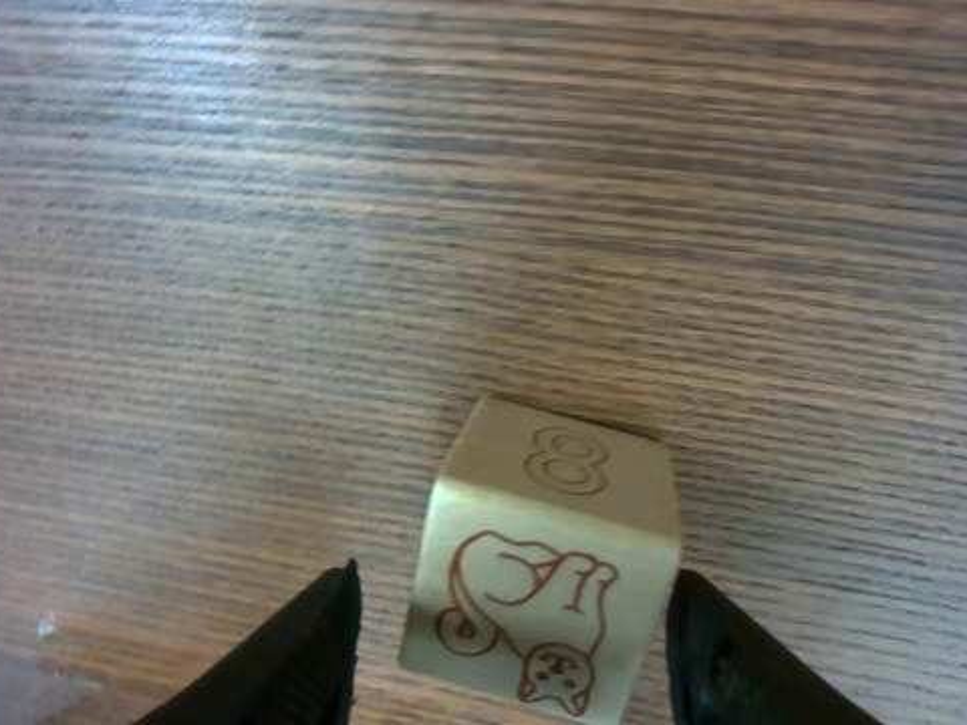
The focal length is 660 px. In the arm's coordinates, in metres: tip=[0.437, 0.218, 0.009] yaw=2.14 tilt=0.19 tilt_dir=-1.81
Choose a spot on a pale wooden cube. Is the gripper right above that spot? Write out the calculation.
Pale wooden cube: at (548, 562)
Spot straight below the gripper: (511, 601)
Gap right in the picture: about 0.006 m
Gap up in the picture: about 0.015 m
Picture right, in the arm's axes = (cos(yaw), sin(yaw)) = (cos(2.14), sin(2.14)) = (-0.539, 0.842)
Picture up, in the arm's axes = (-sin(yaw), cos(yaw)) = (-0.842, -0.539)
Move = gap right * picture right + gap up * picture up = 0.006 * (-0.539, 0.842) + 0.015 * (-0.842, -0.539) = (-0.016, -0.003) m
Target = tip + move = (0.437, 0.218) + (-0.016, -0.003) = (0.421, 0.215) m
Length of the move = sqrt((-0.016)^2 + (-0.003)^2) = 0.016 m
Lined up (within 0.02 m)? 0.016 < 0.02, so yes
